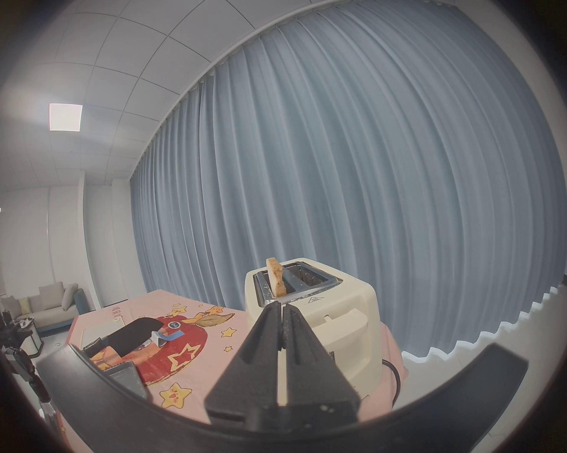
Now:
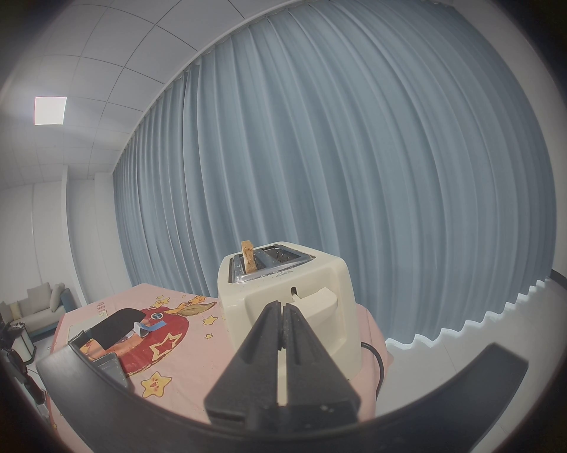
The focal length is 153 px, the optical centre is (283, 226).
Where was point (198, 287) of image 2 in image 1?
[213, 295]
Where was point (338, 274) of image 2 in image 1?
[367, 301]
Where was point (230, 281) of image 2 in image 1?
[260, 304]
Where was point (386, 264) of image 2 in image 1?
[403, 276]
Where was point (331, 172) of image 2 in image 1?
[348, 183]
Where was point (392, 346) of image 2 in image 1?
[407, 360]
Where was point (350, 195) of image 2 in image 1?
[368, 206]
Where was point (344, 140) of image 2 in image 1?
[361, 150]
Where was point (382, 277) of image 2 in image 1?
[399, 289]
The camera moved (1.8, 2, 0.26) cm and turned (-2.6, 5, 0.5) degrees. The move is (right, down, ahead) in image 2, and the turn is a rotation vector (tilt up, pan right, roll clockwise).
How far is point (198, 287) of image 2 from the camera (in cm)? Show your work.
Match in image 1: (213, 295)
Lens distortion: too large to triangulate
Estimated depth ≈ 119.9 cm
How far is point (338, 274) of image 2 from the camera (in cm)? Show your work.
Match in image 1: (367, 301)
Lens distortion: too large to triangulate
Estimated depth ≈ 12.6 cm
